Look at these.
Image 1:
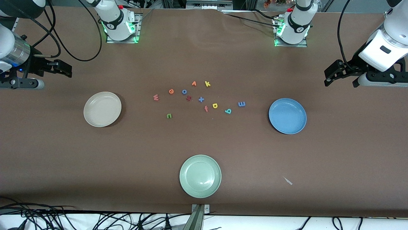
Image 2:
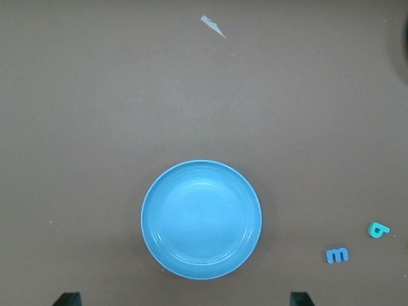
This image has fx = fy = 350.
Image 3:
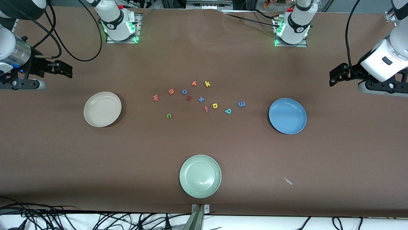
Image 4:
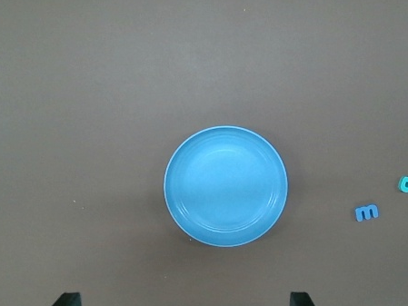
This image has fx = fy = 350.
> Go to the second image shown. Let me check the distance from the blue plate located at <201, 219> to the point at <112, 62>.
30.4 cm
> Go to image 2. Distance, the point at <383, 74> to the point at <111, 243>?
55.0 cm
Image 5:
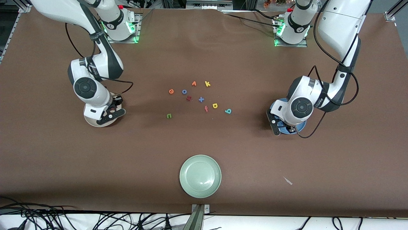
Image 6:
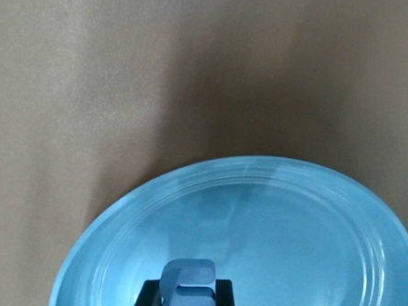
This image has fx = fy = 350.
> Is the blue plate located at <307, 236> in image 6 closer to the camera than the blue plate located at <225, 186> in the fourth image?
yes
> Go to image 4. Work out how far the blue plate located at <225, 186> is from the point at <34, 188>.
32.2 cm
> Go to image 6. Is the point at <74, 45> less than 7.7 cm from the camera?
no
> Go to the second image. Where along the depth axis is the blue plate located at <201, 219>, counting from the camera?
59.1 cm
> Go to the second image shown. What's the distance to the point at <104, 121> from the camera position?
59.6 cm
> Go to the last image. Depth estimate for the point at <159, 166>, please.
17.9 cm
